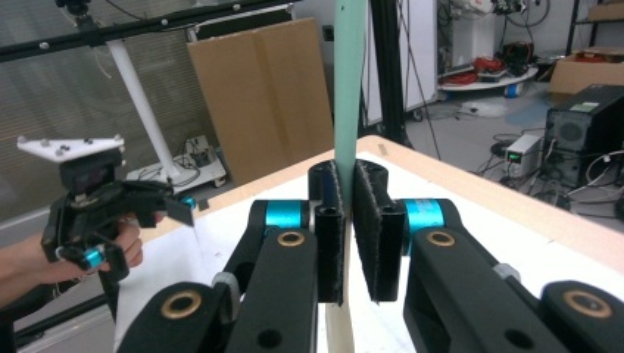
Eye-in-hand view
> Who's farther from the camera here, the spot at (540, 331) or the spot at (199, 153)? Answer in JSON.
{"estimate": "spot at (199, 153)"}
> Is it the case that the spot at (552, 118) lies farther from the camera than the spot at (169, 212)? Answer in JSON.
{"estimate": true}
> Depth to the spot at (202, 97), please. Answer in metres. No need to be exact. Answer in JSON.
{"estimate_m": 2.4}
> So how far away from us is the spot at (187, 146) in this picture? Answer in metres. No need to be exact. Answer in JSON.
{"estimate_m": 2.3}
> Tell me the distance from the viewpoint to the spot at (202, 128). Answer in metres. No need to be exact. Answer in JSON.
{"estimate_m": 2.5}
